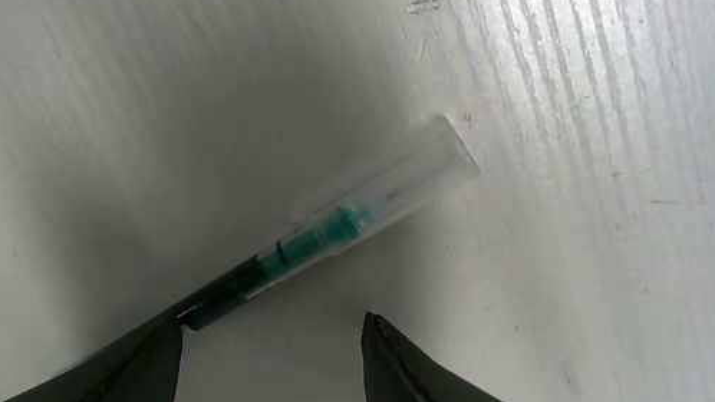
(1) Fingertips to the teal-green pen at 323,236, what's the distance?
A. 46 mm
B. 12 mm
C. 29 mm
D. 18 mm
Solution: C
